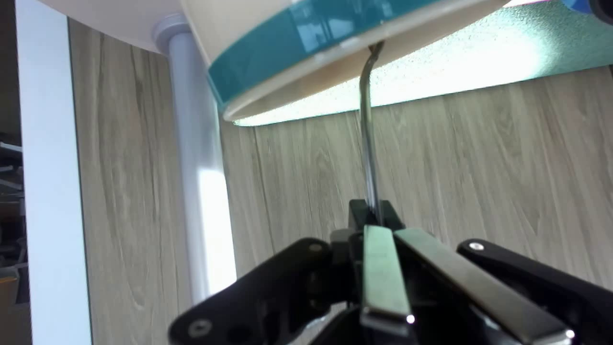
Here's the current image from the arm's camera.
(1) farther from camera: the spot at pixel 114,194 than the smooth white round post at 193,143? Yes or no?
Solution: yes
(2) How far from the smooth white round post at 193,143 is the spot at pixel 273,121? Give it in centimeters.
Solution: about 49.4 centimeters
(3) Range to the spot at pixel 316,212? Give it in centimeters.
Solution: about 65.6 centimeters
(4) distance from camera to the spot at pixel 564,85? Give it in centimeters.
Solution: about 66.6 centimeters
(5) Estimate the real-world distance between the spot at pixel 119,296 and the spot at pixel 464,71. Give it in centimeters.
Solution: about 69.5 centimeters
